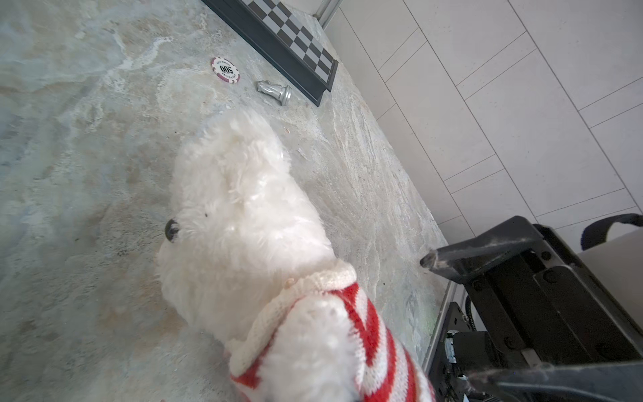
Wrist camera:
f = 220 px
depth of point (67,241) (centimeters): 16.3
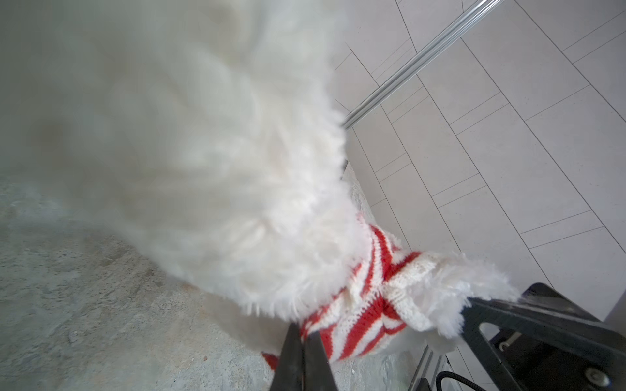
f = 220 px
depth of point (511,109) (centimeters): 57.5
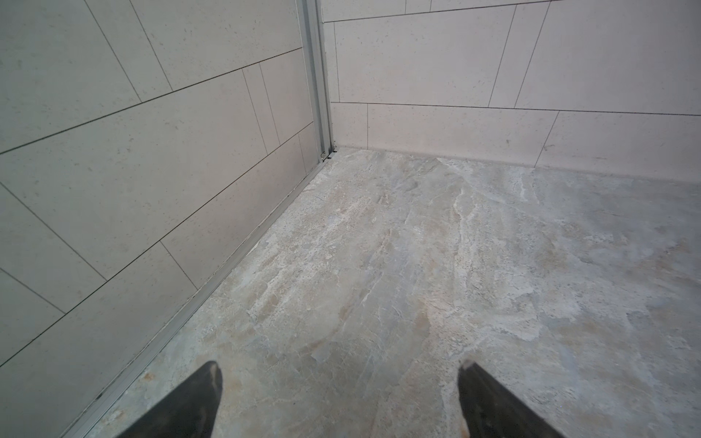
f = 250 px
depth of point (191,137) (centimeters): 29.6
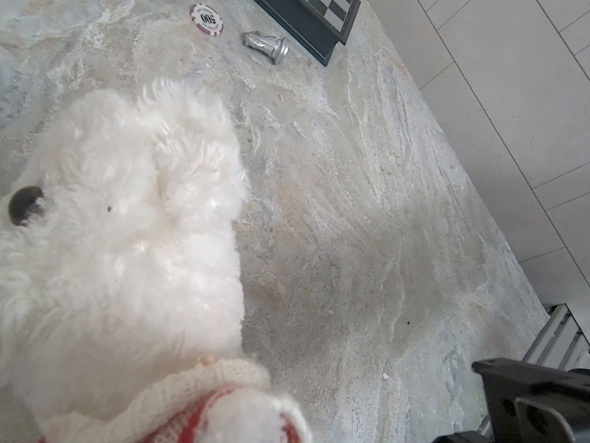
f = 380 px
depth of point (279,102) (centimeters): 44.5
